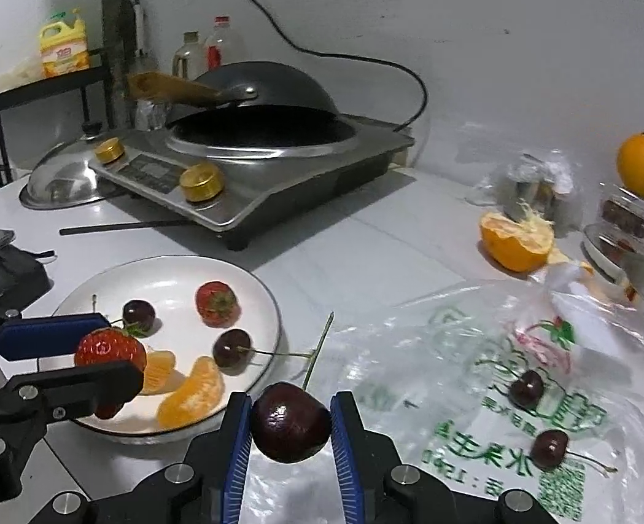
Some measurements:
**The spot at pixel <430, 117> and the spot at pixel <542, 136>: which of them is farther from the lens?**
Of the spot at pixel <430, 117> and the spot at pixel <542, 136>, the one farther from the camera is the spot at pixel <430, 117>.

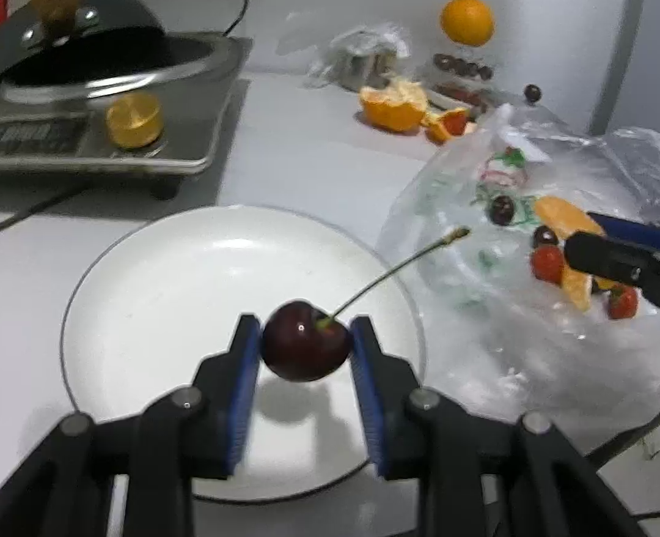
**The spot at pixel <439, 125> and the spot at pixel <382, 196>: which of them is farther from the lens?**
Of the spot at pixel <439, 125> and the spot at pixel <382, 196>, the one farther from the camera is the spot at pixel <439, 125>.

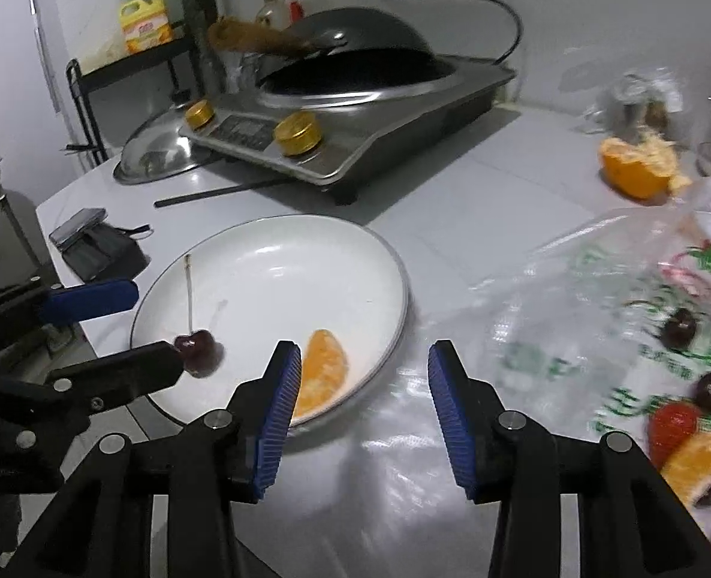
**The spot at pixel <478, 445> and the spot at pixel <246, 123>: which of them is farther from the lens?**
Of the spot at pixel <478, 445> and the spot at pixel <246, 123>, the one farther from the camera is the spot at pixel <246, 123>.

